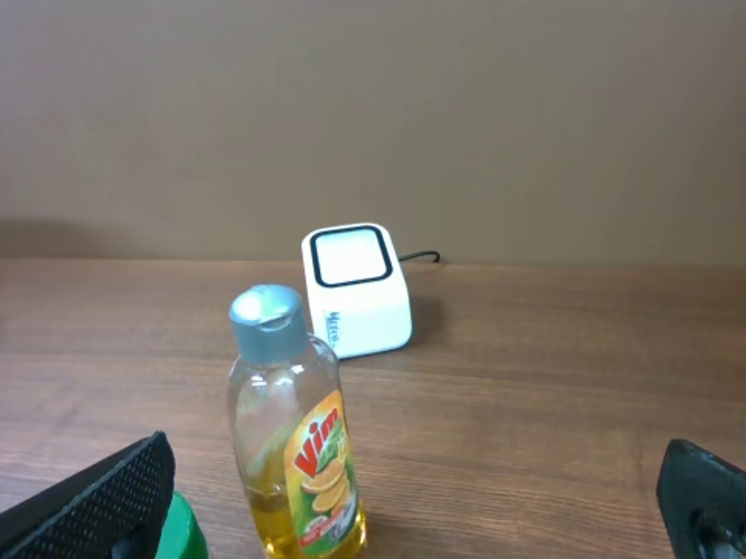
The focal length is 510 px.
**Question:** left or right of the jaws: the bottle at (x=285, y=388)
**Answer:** Left.

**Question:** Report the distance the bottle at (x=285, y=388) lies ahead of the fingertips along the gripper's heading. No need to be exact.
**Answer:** 5 in.

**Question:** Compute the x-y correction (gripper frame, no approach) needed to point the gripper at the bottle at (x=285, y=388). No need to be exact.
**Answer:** Left by 2 in and down by 3 in.

